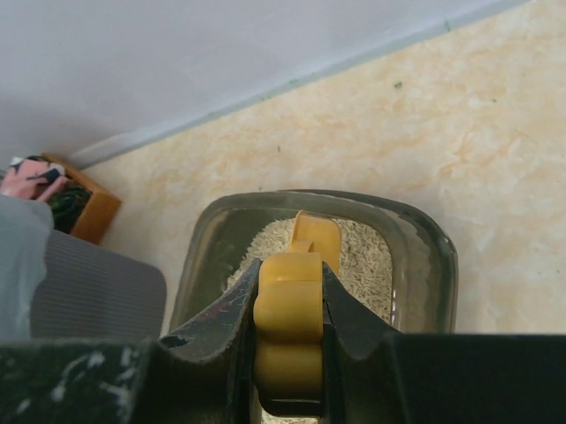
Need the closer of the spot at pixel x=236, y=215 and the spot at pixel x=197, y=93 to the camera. The spot at pixel x=236, y=215.
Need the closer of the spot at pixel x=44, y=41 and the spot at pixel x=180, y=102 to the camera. The spot at pixel x=44, y=41.
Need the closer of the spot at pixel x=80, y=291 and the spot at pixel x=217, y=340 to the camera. The spot at pixel x=217, y=340.
